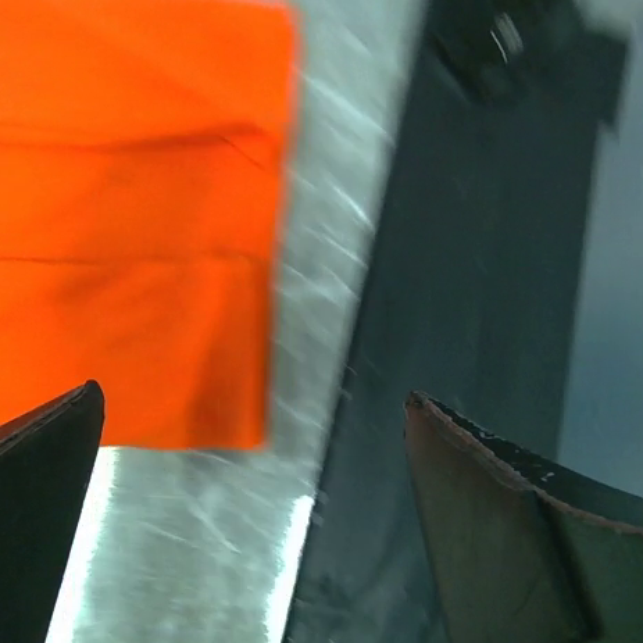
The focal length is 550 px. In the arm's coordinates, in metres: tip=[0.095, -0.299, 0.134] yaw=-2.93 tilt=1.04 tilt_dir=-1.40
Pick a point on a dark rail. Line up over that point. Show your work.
Dark rail: pixel (483, 278)
Spot straight below the gripper: (245, 412)
Offset right in the image: about 0.125 m
Offset up in the image: about 0.072 m
Image right, in the arm's axes = (cos(yaw), sin(yaw)) = (cos(-2.93), sin(-2.93)) = (-0.978, -0.210)
Image up, in the arm's axes = (-sin(yaw), cos(yaw)) = (0.210, -0.978)
Move = offset right * image right + offset up * image up = 0.125 * (-0.978, -0.210) + 0.072 * (0.210, -0.978) = (-0.107, -0.097) m
Goal = tip + move = (0.095, -0.299) + (-0.107, -0.097) = (-0.012, -0.396) m
Length of the move = sqrt((-0.107)^2 + (-0.097)^2) = 0.144 m
Already lined up (within 0.02 m)? 0.144 >= 0.02, so no
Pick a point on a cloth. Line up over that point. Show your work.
Cloth: pixel (53, 209)
Spot straight below the gripper: (245, 412)
Offset right in the image: about -0.101 m
Offset up in the image: about 0.100 m
Image right, in the arm's axes = (cos(yaw), sin(yaw)) = (cos(-2.93), sin(-2.93)) = (-0.978, -0.210)
Image up, in the arm's axes = (-sin(yaw), cos(yaw)) = (0.210, -0.978)
Move = offset right * image right + offset up * image up = -0.101 * (-0.978, -0.210) + 0.100 * (0.210, -0.978) = (0.120, -0.077) m
Goal = tip + move = (0.095, -0.299) + (0.120, -0.077) = (0.215, -0.376) m
Length of the move = sqrt(0.120^2 + (-0.077)^2) = 0.143 m
Already lined up (within 0.02 m)? 0.143 >= 0.02, so no
